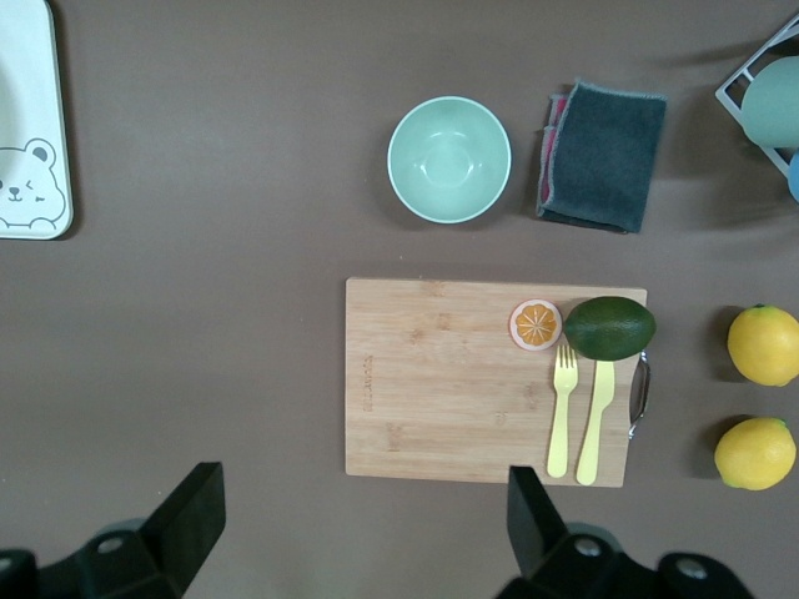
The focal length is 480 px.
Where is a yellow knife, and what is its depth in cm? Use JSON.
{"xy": [603, 377], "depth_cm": 54.4}
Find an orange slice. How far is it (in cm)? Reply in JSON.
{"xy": [537, 325], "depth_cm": 53.6}
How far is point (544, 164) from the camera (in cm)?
50.4
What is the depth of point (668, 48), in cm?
49.5
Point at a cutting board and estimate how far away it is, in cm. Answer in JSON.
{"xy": [447, 402], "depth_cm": 56.3}
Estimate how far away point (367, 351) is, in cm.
55.7
